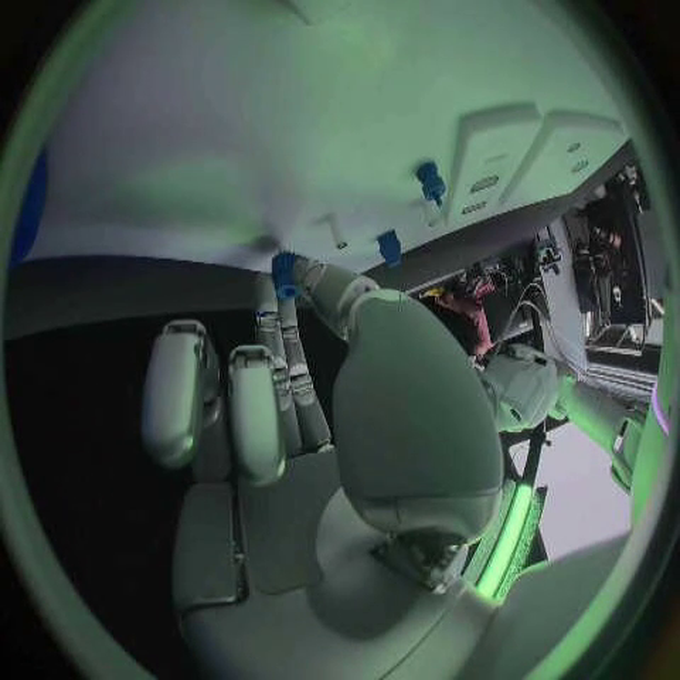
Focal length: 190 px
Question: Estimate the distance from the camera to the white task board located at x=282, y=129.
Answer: 5.3 centimetres

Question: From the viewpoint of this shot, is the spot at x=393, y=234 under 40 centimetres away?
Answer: Yes

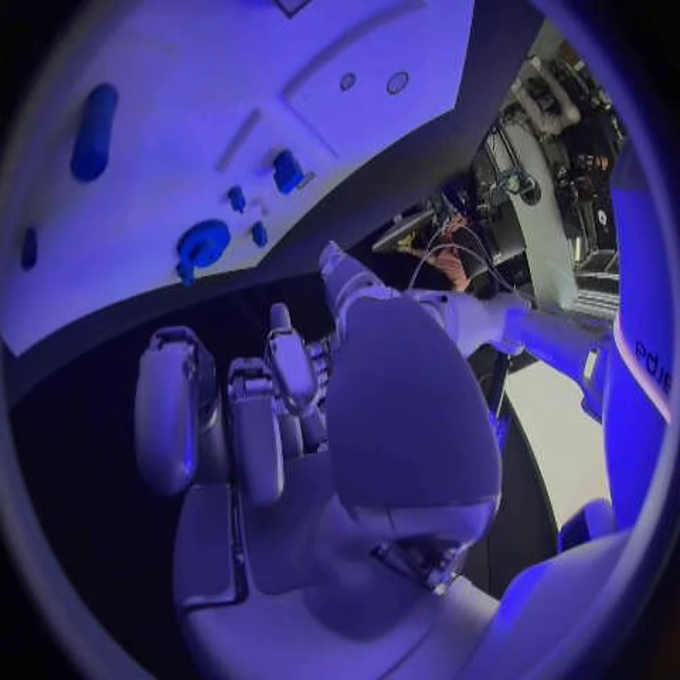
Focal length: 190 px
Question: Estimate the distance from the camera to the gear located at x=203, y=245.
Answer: 16.4 centimetres

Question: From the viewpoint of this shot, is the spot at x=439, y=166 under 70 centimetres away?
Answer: Yes

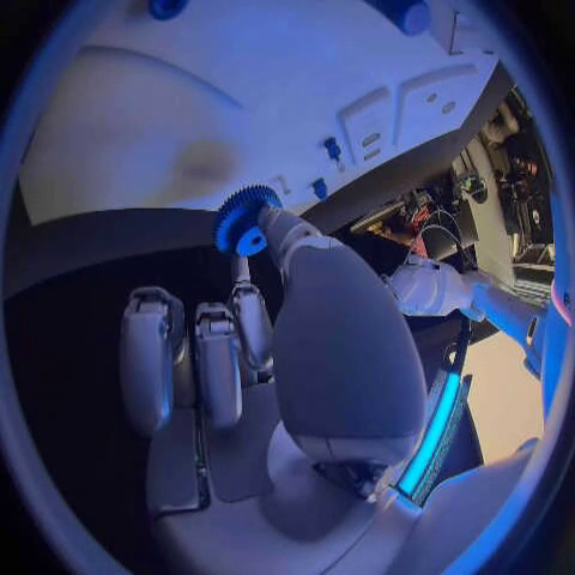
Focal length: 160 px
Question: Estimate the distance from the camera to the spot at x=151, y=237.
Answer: 16.3 centimetres

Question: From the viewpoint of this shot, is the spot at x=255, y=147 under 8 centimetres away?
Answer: No

